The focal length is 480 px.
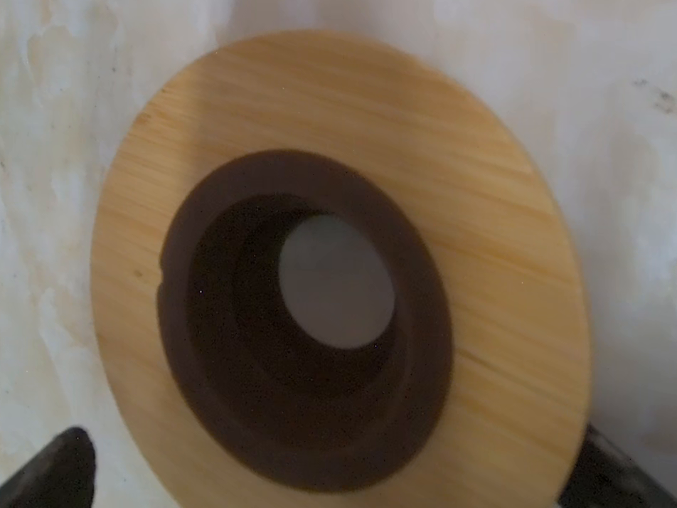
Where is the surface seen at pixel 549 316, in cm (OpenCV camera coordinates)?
(3.2, 0.8, 7.8)

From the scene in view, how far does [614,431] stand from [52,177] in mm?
159

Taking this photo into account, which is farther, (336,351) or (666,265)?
(336,351)

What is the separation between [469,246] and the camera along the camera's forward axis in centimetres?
7.9

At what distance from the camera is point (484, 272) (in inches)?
3.13

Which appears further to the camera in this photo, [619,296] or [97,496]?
[97,496]

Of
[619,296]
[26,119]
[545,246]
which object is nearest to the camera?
[545,246]

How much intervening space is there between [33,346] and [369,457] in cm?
12.8

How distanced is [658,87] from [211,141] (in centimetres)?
8.3

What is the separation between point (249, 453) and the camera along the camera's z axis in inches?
3.93

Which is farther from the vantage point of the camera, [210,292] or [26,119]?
[26,119]

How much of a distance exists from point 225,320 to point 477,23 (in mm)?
79

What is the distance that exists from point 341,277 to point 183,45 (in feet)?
0.228

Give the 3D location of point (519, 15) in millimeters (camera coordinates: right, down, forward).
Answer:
(36, -44, 90)

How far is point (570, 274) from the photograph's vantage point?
7.5 cm

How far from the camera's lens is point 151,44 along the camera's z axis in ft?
0.400

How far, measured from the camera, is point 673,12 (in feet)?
0.268

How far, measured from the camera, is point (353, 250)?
0.373ft

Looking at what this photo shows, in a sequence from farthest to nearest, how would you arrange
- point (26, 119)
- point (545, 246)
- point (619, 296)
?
point (26, 119), point (619, 296), point (545, 246)

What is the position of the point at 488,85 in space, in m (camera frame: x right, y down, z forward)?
(0.031, -0.033, 0.095)

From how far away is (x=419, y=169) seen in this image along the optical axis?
0.259ft

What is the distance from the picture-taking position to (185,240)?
0.096 meters

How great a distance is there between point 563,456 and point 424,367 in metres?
0.024
